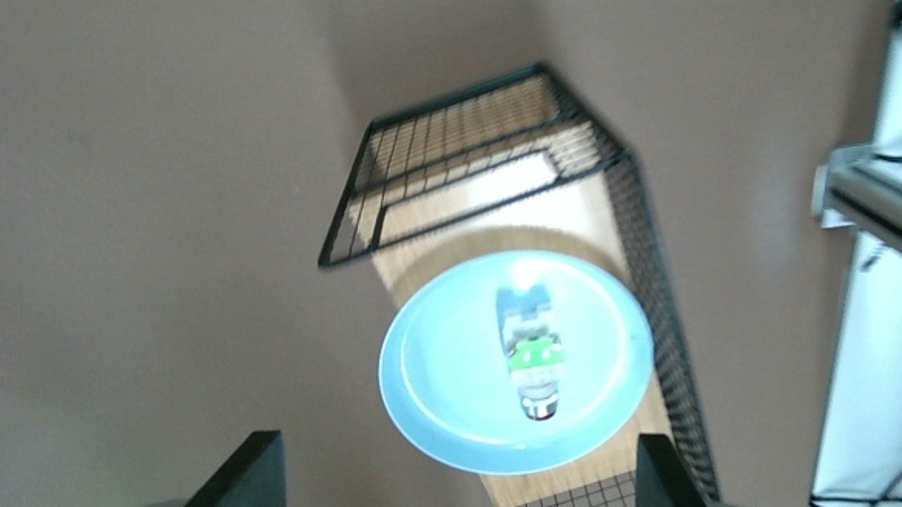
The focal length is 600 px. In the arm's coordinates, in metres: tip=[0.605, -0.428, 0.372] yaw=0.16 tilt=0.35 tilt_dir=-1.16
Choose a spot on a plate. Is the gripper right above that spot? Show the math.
Plate: at (515, 361)
Spot straight below the gripper: (443, 130)
Gap right in the picture ≈ 0.038 m
Gap up in the picture ≈ -0.105 m
Picture right, in the arm's axes = (cos(yaw), sin(yaw)) = (cos(0.16), sin(0.16)) = (0.987, 0.159)
Picture up, in the arm's axes = (-sin(yaw), cos(yaw)) = (-0.159, 0.987)
Move = gap right × picture right + gap up × picture up = 0.038 × (0.987, 0.159) + (-0.105) × (-0.159, 0.987) = (0.054, -0.098) m
Target = tip + move = (0.605, -0.428) + (0.054, -0.098) = (0.659, -0.526) m
Length of the move = √(0.054² + (-0.098)²) = 0.112 m
Lined up (within 0.02 m)? 0.112 ≥ 0.02, so no
